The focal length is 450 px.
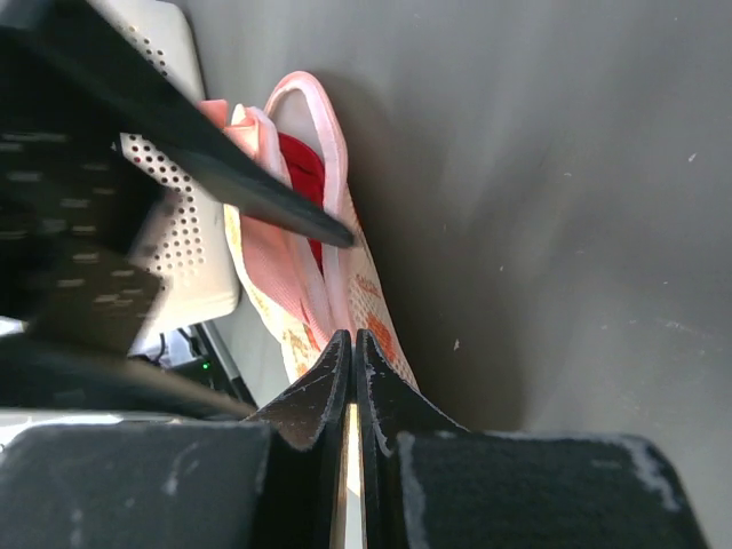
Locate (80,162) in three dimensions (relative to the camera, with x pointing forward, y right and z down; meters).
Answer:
(0.155, -0.100, -0.040)

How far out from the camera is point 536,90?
0.165 meters

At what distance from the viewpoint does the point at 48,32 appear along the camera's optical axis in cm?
12.3

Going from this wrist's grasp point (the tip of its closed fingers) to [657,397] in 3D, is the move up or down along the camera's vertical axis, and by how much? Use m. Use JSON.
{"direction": "down", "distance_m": 0.020}

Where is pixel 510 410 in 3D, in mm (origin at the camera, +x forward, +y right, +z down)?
(206, 67, 61)

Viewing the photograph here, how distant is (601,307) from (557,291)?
0.018 m

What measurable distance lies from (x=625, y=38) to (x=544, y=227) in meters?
0.066

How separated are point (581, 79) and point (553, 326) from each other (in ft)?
0.299

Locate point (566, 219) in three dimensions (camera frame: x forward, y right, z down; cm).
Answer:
(16.5, 7.4, -2.2)

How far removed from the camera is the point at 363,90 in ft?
0.816

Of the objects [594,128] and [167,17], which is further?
[167,17]

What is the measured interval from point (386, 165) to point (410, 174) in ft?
0.066

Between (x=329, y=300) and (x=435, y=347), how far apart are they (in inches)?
3.47

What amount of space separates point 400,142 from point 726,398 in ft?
0.561

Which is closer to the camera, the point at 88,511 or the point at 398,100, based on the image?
the point at 88,511

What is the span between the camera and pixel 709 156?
4.94 inches

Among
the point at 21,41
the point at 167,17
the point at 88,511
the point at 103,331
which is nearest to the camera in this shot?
the point at 88,511

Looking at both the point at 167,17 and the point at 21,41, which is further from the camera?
the point at 167,17

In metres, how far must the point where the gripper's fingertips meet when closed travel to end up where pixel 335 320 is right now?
0.023

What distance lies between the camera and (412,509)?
0.031 metres

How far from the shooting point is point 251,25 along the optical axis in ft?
1.134

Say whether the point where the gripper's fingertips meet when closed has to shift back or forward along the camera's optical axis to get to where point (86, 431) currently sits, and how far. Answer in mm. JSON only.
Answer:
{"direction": "back", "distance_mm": 116}

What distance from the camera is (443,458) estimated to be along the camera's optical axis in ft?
0.106

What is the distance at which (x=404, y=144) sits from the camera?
229mm

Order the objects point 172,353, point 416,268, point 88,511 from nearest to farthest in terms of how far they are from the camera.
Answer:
point 88,511
point 416,268
point 172,353

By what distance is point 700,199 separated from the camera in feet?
0.424

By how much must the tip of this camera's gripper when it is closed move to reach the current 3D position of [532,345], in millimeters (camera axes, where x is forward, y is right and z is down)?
(40, 74, 8)
